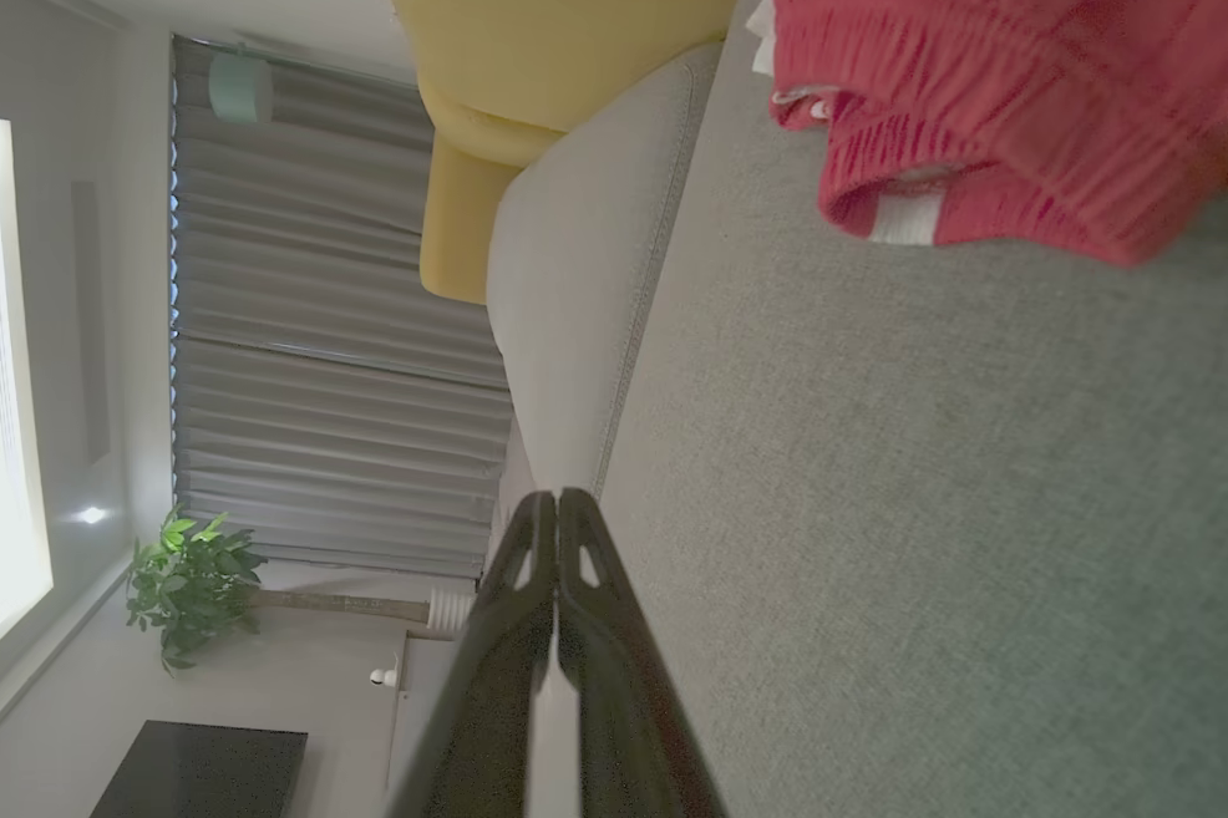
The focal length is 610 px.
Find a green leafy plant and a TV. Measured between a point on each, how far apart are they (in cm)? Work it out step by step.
Green leafy plant: pixel (192, 574), depth ≈ 324.5 cm
TV: pixel (197, 794), depth ≈ 241.2 cm
Gap in the image plane ≈ 88.5 cm
Depth gap = 324.5 - 241.2 = 83.3 cm
Straight-line distance = sqrt(gap in the image plane^2 + depth gap^2) = sqrt(88.5^2 + 83.3^2) = 121.5 cm
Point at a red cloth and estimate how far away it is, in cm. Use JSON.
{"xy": [1111, 89], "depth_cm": 8.5}
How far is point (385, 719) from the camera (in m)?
3.007
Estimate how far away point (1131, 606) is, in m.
0.108
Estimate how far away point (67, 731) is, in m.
2.600
